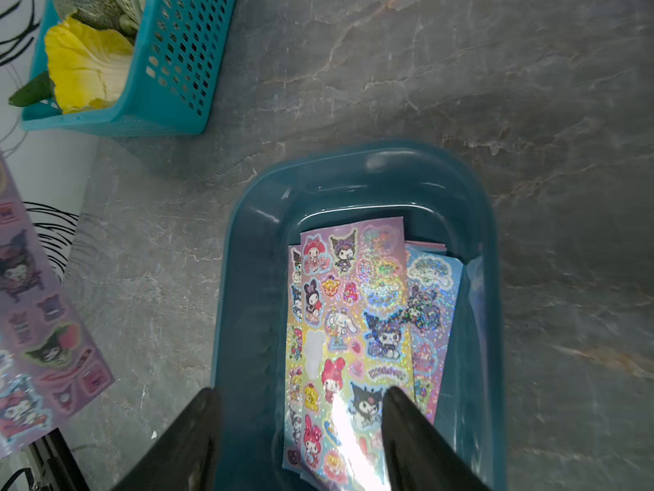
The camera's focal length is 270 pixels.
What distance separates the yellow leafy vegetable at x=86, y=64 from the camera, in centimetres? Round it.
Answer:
30
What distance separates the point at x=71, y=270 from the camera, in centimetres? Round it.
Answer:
46
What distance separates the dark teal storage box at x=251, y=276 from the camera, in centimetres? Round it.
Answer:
22
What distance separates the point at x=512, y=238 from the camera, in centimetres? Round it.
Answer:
18
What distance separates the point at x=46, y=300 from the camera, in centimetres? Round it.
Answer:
15
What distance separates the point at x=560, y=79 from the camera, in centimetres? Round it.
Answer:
18
